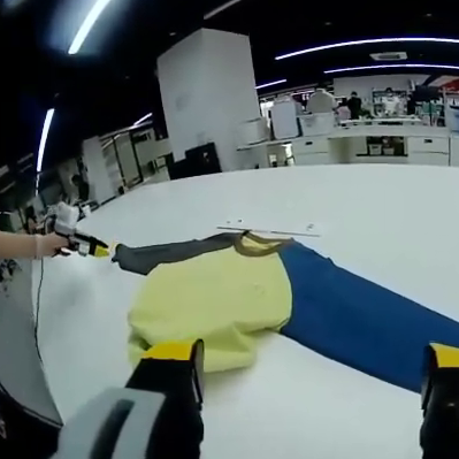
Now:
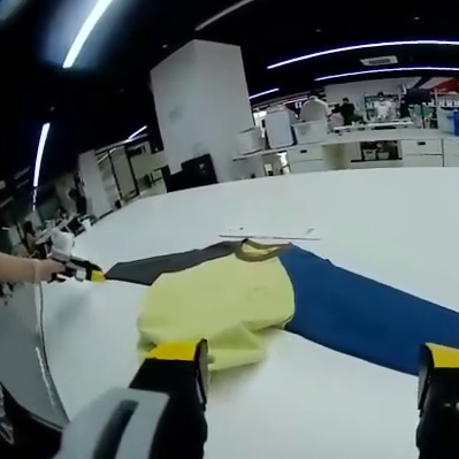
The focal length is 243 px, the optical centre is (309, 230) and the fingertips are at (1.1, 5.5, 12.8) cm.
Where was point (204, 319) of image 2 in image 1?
[199, 316]
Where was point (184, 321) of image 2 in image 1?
[179, 317]
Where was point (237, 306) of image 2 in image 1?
[233, 304]
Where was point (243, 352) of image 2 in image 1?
[233, 355]
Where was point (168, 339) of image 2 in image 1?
[163, 337]
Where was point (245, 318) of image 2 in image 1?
[240, 318]
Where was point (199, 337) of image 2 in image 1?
[195, 337]
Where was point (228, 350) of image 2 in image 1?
[218, 351]
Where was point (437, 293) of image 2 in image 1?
[438, 301]
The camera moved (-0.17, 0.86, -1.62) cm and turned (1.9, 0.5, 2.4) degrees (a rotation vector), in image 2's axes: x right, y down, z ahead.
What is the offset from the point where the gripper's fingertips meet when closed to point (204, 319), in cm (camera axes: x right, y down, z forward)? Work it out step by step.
Same point in image 1: (199, 316)
Lens distortion: too large to triangulate
Estimated depth ≈ 30.5 cm
Right of the camera ≈ -14.9 cm
Down from the camera ≈ 12.5 cm
From the fingertips = (right, down, depth) - fingertips = (-14.9, 12.5, 30.5) - (1.1, 5.5, 12.8) = (-16.0, 7.0, 17.7) cm
Between the fingers? no
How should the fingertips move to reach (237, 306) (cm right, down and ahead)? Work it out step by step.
Same point in image 1: (233, 304)
Lens distortion: small
Without the rotation = (233, 304) rotated by (-1.9, -0.5, -2.4) degrees = (233, 316)
Disparity in y = 316 - 306 = 10 px
Pixels from centre = 316 - 230 = 86 px
Depth = (focal length × move down - pixels from centre × move ahead) / disparity = (243 × 0.86 - 86 × (-1.62)) / 10 = (208.98 - (-139.32)) / 10 = 348.3 / 10 = 34.8 cm
Right of the camera ≈ -11.0 cm
Down from the camera ≈ 11.6 cm
From the fingertips = (right, down, depth) - fingertips = (-11.0, 11.6, 34.8) - (1.1, 5.5, 12.8) = (-12.1, 6.1, 22.0) cm
Between the fingers? no
